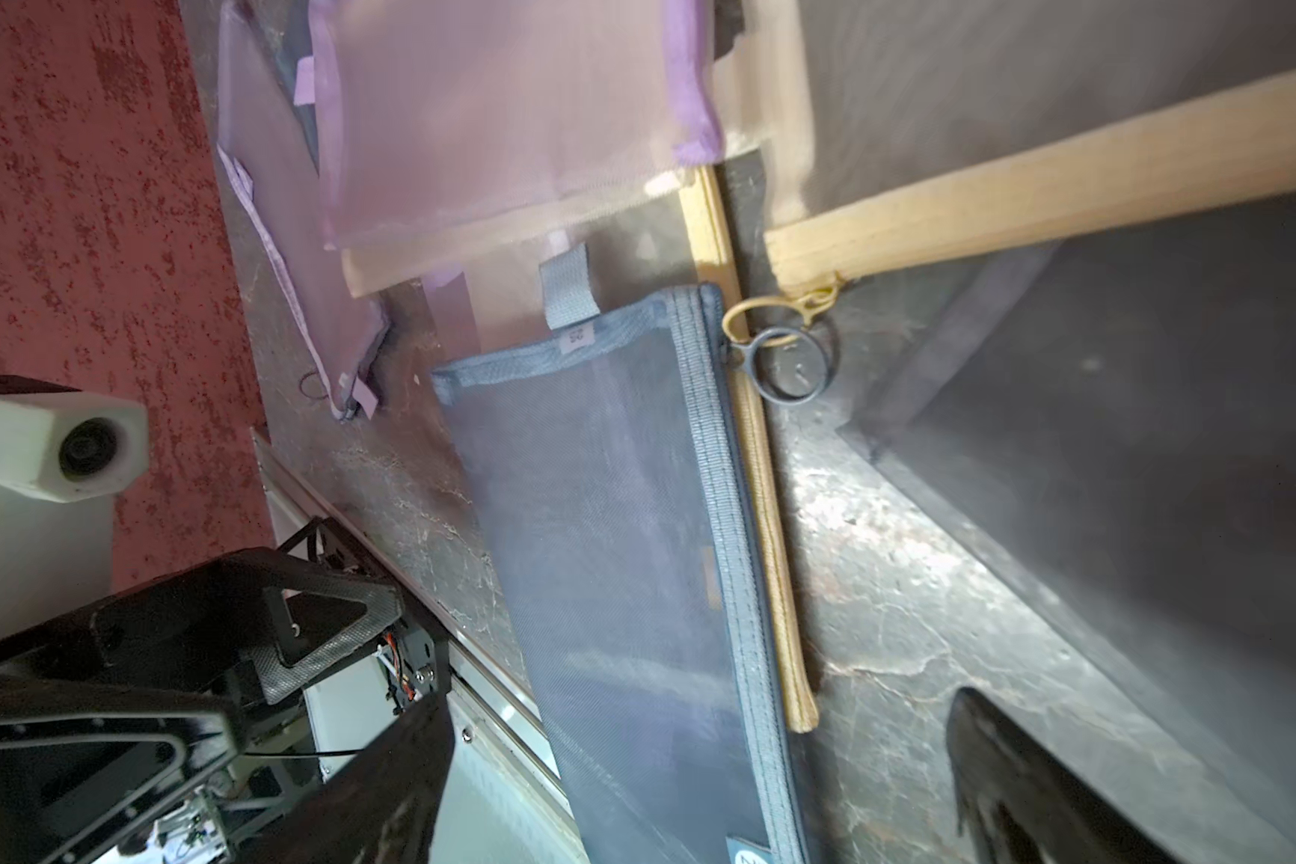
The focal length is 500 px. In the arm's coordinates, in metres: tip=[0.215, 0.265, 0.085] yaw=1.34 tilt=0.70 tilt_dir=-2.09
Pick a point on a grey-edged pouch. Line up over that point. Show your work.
Grey-edged pouch: pixel (587, 419)
Where the gripper would land: (847, 568)
Offset right in the image ≈ -0.083 m
Offset up in the image ≈ 0.035 m
Image right, in the arm's axes = (cos(yaw), sin(yaw)) = (cos(1.34), sin(1.34)) = (0.229, 0.973)
Image up, in the arm's axes = (-sin(yaw), cos(yaw)) = (-0.973, 0.229)
Move = offset right * image right + offset up * image up = -0.083 * (0.229, 0.973) + 0.035 * (-0.973, 0.229) = (-0.053, -0.073) m
Goal = tip + move = (0.215, 0.265) + (-0.053, -0.073) = (0.162, 0.192) m
Length of the move = sqrt((-0.053)^2 + (-0.073)^2) = 0.090 m
Lined up before moving (within 0.02 m)? 0.090 >= 0.02, so no
